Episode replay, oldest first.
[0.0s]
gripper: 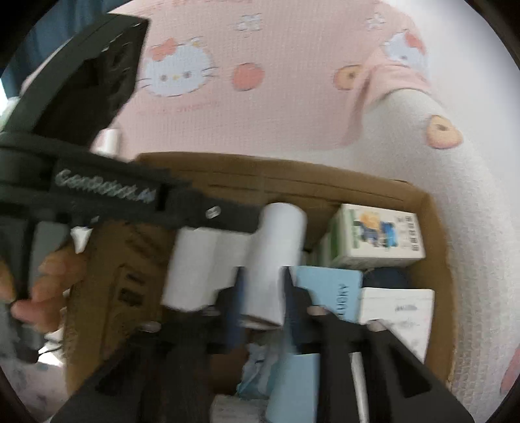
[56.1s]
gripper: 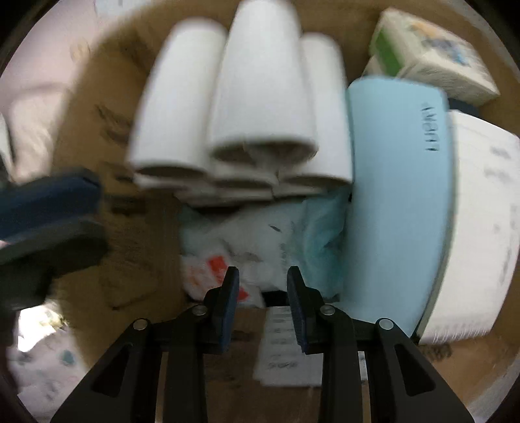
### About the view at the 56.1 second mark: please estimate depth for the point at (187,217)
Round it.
20 cm.

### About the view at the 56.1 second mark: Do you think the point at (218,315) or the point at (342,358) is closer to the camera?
The point at (342,358).

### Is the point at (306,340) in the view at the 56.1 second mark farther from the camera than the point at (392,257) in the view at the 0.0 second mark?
No.

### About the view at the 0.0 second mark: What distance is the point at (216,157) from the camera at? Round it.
15 cm.

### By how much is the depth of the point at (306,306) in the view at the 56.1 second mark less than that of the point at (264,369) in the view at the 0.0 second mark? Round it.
8 cm.

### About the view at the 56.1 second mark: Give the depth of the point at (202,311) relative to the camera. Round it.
7 cm.

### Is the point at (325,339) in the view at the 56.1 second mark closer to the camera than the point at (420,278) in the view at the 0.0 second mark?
Yes.

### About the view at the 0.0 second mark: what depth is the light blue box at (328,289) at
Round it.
13 cm.

